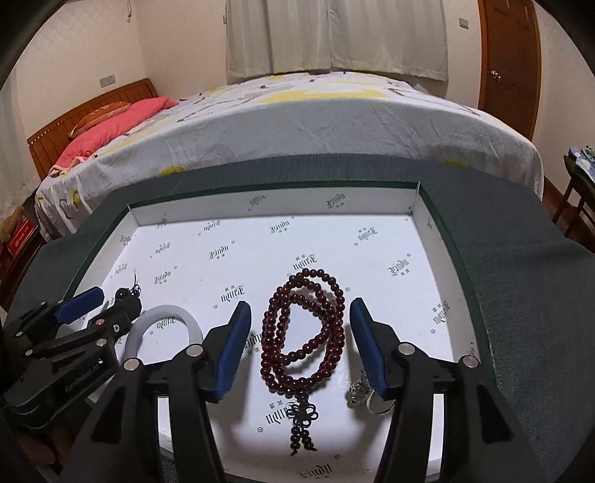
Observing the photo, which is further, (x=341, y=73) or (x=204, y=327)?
(x=341, y=73)

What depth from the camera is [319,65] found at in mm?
1201

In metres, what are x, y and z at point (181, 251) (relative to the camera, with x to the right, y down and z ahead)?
(-0.114, 0.002, 0.198)

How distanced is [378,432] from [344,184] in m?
0.183

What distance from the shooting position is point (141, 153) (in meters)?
0.411

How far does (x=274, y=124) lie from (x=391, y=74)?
1.486 m

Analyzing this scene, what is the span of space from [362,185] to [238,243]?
0.387 ft

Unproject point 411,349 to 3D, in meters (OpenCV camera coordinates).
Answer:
(0.042, 0.038, 0.074)

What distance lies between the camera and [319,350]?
0.405ft

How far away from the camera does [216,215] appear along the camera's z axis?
0.723 feet

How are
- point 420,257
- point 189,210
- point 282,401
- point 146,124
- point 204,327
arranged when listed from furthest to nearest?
point 146,124, point 189,210, point 420,257, point 204,327, point 282,401

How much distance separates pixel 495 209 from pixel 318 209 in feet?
0.755

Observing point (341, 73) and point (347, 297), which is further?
point (341, 73)

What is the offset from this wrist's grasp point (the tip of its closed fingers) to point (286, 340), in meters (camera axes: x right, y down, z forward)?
(-0.010, 0.018, 0.002)

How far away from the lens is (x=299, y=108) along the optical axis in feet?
1.078

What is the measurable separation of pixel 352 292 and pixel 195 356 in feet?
0.354

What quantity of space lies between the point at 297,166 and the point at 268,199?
14.4cm

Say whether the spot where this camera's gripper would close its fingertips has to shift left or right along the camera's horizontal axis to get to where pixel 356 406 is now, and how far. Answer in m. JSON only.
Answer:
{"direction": "right", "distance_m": 0.029}

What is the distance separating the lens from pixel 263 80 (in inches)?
45.07

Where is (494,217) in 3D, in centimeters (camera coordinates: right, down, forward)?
(22.8, -3.8, 19.5)

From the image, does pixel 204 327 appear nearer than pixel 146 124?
Yes

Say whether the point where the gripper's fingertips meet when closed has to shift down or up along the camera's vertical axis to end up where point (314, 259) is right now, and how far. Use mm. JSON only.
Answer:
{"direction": "up", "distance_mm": 29}

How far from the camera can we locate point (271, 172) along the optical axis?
0.319m

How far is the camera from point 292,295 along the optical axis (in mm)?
148

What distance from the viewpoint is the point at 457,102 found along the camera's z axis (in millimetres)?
1221

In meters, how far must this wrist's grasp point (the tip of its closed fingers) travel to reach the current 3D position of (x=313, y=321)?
0.014

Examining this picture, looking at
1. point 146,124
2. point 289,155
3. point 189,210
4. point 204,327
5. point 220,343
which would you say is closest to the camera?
point 220,343
